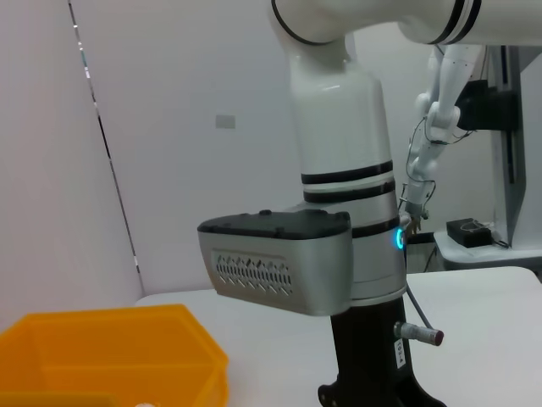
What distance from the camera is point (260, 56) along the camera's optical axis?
743mm

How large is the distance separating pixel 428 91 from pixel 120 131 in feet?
5.088

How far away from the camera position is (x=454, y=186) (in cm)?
254.2

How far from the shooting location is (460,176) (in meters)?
2.523

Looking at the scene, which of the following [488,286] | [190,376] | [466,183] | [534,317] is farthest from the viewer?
[466,183]

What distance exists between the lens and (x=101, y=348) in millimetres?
533

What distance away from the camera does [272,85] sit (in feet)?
2.467

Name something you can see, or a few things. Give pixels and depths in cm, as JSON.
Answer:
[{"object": "trash can", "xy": [109, 356], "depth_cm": 53.3}]

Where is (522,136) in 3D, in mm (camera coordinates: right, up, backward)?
(901, 244, -1827)

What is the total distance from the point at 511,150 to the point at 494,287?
1.361 m

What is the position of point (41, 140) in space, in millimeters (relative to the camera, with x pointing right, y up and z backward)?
(-291, 85, -679)

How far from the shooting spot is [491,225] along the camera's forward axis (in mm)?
2127

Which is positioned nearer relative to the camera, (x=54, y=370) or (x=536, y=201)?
(x=54, y=370)

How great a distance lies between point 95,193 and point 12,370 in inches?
12.62

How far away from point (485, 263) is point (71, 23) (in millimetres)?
1674

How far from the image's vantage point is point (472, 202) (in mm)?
2547

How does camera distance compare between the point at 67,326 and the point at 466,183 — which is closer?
the point at 67,326

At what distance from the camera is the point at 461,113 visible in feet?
6.039
